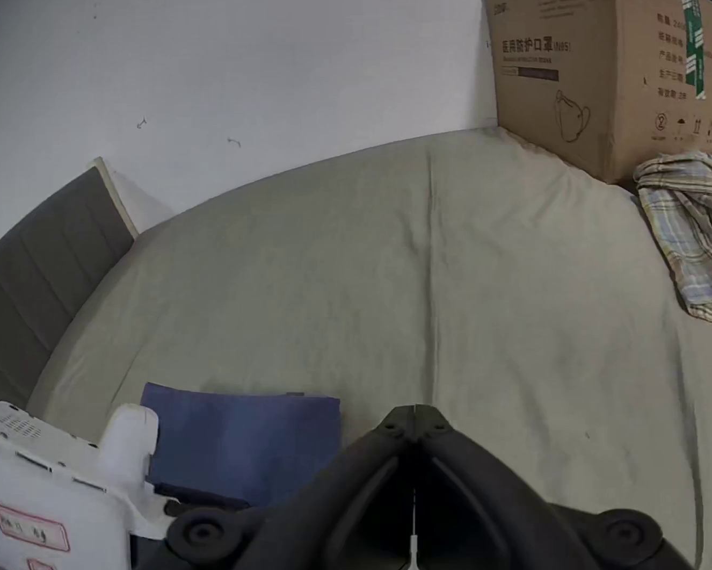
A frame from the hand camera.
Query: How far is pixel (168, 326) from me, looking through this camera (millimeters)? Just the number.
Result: 465
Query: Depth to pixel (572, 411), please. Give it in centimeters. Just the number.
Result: 19.3
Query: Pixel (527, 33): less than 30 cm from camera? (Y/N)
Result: N
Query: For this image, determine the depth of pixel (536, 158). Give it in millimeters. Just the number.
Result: 592
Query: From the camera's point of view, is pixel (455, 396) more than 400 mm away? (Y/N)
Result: N
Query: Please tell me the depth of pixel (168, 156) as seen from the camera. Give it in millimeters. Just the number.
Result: 949
